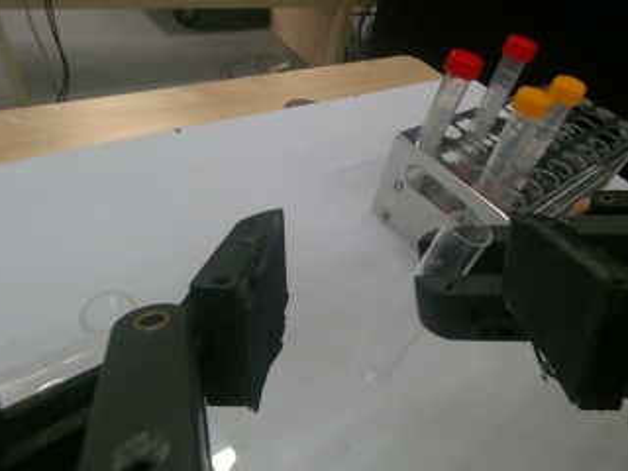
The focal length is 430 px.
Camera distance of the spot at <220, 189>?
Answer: 33.2 centimeters
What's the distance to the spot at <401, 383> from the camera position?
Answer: 24.0 centimeters
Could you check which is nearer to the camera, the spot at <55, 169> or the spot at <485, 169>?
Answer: the spot at <485, 169>
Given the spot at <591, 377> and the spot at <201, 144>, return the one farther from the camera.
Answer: the spot at <201, 144>
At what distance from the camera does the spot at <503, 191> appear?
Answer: 26.1 centimeters
